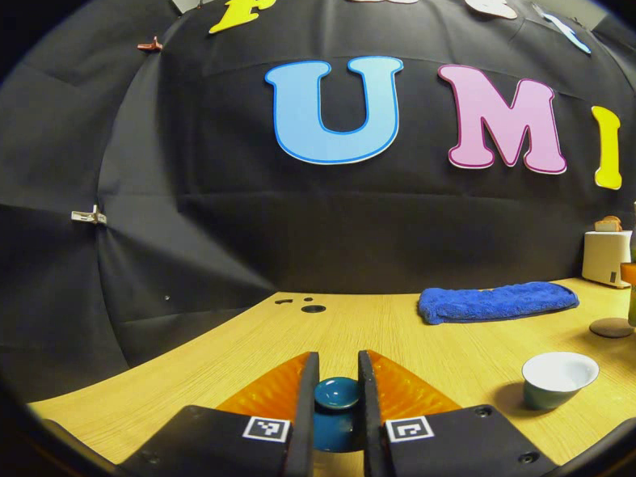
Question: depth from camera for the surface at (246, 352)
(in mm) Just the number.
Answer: 335

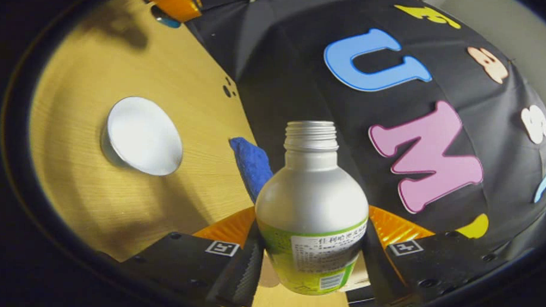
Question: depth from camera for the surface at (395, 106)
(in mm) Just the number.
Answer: 443

